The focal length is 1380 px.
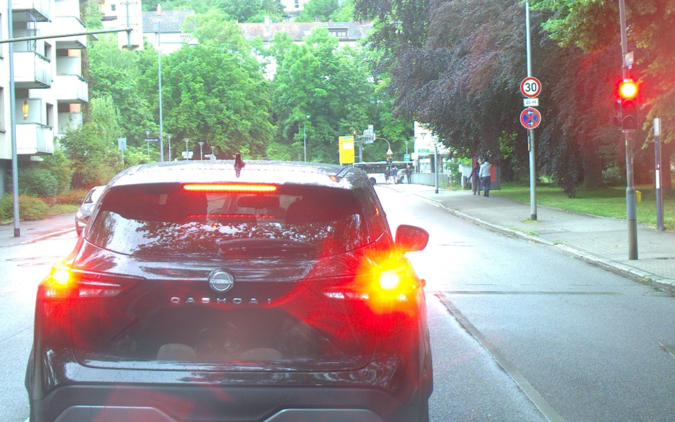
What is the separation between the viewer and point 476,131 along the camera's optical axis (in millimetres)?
60183

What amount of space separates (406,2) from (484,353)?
55.9 m

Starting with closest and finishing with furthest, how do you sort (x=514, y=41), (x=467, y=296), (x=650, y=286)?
(x=467, y=296) < (x=650, y=286) < (x=514, y=41)

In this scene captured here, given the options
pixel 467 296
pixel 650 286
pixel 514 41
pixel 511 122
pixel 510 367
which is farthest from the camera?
pixel 511 122

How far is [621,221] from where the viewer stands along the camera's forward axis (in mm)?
36842

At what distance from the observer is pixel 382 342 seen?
577 cm

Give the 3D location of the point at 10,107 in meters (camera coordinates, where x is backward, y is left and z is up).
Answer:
(-51.92, 12.27, 3.87)

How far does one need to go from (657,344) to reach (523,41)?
32.1 metres

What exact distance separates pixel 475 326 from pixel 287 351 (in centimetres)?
873

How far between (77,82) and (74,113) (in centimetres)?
268

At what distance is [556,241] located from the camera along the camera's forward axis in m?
30.6

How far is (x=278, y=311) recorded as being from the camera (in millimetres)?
5787

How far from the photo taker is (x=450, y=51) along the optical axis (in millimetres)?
58861

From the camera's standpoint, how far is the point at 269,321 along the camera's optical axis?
5745 millimetres

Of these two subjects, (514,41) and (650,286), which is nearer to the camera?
(650,286)

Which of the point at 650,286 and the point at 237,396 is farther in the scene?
the point at 650,286

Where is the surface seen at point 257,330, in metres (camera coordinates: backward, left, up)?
(-5.74, 0.33, -0.49)

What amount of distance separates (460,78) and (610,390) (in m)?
47.0

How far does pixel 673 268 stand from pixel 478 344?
9715 millimetres

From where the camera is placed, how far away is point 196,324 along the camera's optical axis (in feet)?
18.8

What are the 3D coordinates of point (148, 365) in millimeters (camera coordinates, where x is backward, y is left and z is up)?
(-5758, 786, -639)

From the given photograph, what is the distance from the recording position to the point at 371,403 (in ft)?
19.0

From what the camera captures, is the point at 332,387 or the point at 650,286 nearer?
the point at 332,387
